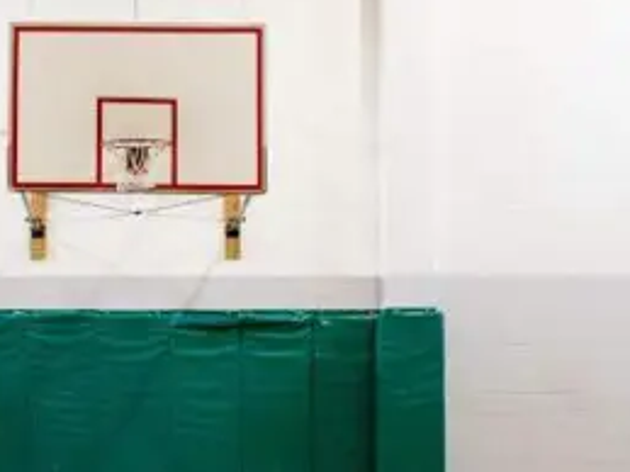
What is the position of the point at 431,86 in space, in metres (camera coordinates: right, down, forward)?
(1.02, -1.32, 14.40)

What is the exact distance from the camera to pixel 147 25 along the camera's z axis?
43.1 ft

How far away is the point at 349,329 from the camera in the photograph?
14306mm

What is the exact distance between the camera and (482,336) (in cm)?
1434

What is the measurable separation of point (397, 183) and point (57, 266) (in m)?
3.09

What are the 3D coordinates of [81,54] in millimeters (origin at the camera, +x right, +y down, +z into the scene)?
(-1899, -1478, 13055)

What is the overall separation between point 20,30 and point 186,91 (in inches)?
56.7

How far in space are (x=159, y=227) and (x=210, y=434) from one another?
1891 mm

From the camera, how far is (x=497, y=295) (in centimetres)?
1439

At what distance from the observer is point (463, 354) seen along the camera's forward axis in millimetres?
14295

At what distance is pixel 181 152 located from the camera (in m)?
13.0

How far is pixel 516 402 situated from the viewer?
47.0 feet

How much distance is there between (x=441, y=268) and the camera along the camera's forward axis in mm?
14344

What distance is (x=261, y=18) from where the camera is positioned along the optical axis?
14612 millimetres

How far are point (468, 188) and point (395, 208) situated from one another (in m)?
0.72

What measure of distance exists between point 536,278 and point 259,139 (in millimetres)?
2982

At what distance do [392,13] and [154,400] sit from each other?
3.99 meters

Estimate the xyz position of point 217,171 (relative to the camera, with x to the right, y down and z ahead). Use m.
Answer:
(-0.79, -0.52, 13.05)
